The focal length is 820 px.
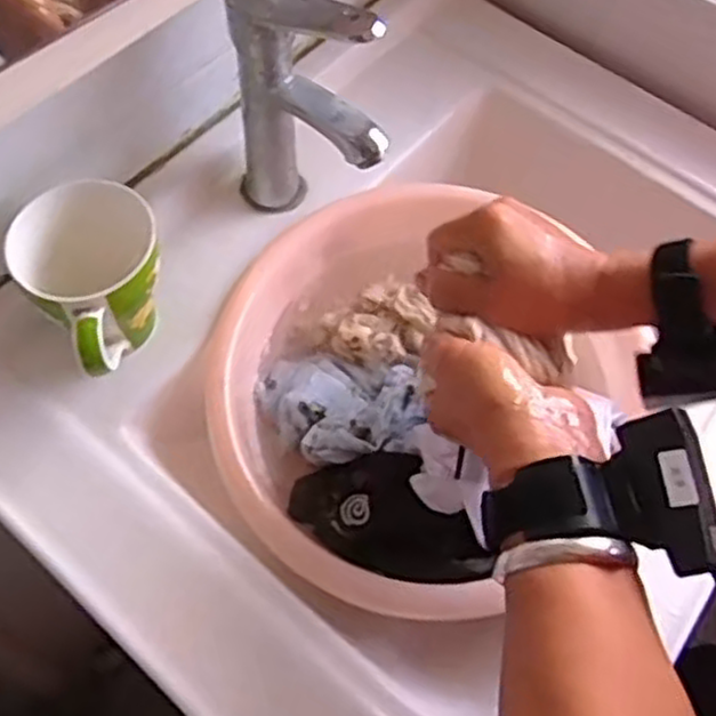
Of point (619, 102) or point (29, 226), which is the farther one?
point (619, 102)

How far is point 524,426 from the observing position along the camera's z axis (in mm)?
408

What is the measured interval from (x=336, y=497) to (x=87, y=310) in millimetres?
199

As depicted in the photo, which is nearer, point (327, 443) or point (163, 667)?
point (163, 667)

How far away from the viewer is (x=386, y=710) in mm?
503

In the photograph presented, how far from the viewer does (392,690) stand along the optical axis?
513 mm

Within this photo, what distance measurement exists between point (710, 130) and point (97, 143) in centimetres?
51.4

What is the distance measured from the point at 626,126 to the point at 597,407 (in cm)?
26.6

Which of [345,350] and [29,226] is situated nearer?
[29,226]

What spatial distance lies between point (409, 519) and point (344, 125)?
25.5cm

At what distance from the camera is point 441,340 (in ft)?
1.551

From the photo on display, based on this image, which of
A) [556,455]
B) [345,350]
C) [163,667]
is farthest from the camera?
[345,350]

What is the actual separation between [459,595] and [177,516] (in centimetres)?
18.3

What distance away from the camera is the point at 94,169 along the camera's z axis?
598mm

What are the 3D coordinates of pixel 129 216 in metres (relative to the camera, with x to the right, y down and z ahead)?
(-0.152, -0.097, 0.542)

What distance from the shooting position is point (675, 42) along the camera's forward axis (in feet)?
2.201

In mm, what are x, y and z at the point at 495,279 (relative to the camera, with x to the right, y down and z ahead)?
(80, -48, 470)

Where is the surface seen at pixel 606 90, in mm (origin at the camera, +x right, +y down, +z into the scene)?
(231, -249, 722)

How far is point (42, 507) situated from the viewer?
526mm

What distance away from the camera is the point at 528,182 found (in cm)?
67.0

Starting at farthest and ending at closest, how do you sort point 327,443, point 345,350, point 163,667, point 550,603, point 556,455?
point 345,350, point 327,443, point 163,667, point 556,455, point 550,603

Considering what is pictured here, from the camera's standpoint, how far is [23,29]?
56.2 cm

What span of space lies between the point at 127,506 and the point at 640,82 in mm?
554
